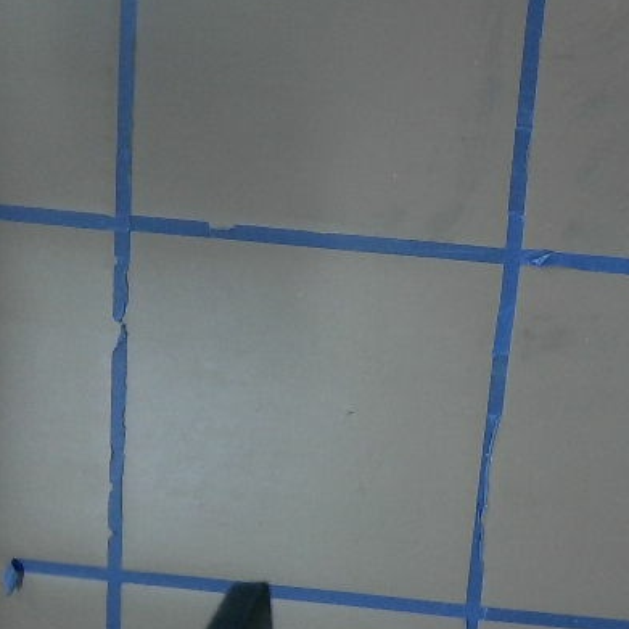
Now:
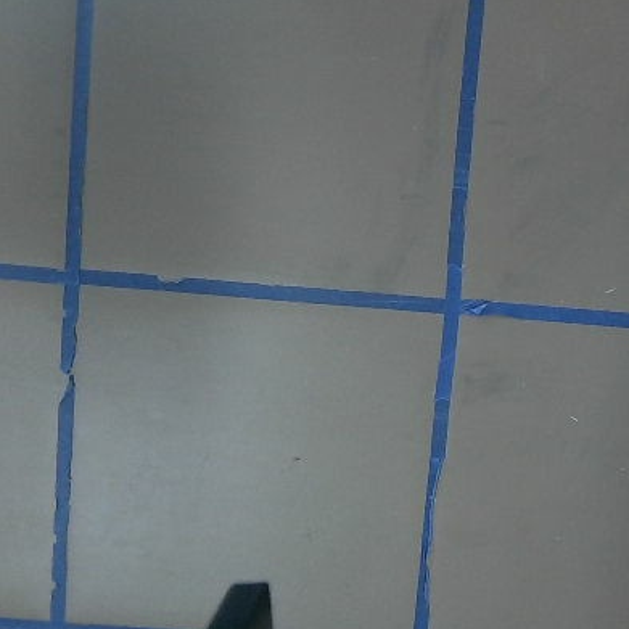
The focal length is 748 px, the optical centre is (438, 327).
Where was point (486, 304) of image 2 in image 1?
[549, 255]
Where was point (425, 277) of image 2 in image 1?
[484, 225]
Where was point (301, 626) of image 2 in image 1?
[353, 581]
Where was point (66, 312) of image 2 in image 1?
[118, 260]
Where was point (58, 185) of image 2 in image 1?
[107, 128]
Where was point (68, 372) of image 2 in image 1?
[120, 321]
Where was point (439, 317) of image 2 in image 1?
[499, 268]
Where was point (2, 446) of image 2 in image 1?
[57, 394]
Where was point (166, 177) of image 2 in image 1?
[216, 119]
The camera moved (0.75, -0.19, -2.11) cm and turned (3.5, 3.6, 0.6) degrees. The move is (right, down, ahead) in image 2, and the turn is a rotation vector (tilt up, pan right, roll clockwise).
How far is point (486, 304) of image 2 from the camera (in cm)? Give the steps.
Same point in image 1: (549, 255)
Lens distortion: small
Corrected for the turn = (549, 255) rotated by (-3.5, -3.6, -0.6) degrees = (500, 300)
Shift in x = 500 − 486 = 14 px
Pixels from centre = 500 − 438 = 62 px
Depth = (focal length × move right − pixels from centre × move ahead) / shift = (748 × 0.75 − 62 × (-2.11)) / 14 = (561 − (-130.82)) / 14 = 691.82 / 14 = 49.4 cm
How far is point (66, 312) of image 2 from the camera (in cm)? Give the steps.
Same point in image 1: (118, 260)
Lens distortion: small
Corrected for the turn = (118, 260) rotated by (-3.5, -3.6, -0.6) degrees = (62, 308)
Shift in x = 62 − 66 = -4 px, too small to triangulate
Depth by eye ≈ 48.1 cm
